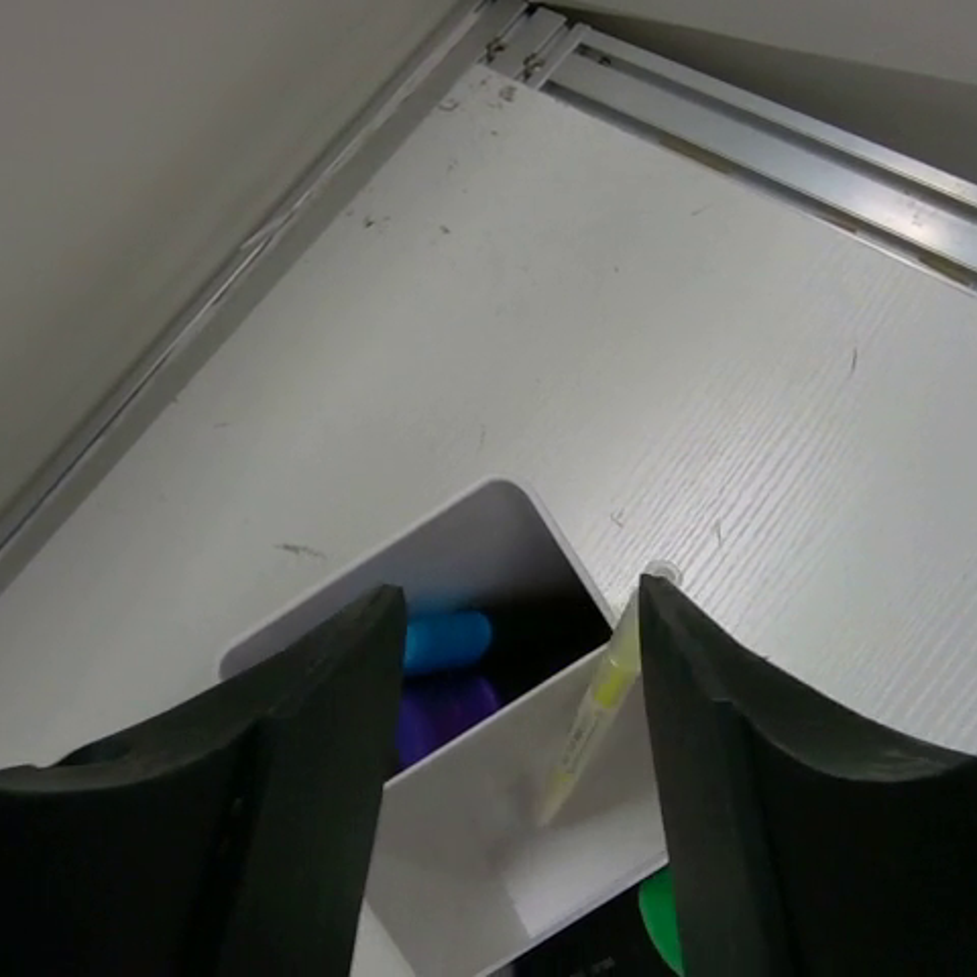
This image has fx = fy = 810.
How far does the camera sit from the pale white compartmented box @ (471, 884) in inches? Roughly 10.7 inches.
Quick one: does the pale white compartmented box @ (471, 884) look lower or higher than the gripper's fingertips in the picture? Lower.
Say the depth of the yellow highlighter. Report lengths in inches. Roughly 8.0 inches.
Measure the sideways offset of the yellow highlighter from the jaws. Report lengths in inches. Right by 0.9 inches.
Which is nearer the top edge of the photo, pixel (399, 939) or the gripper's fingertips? The gripper's fingertips.
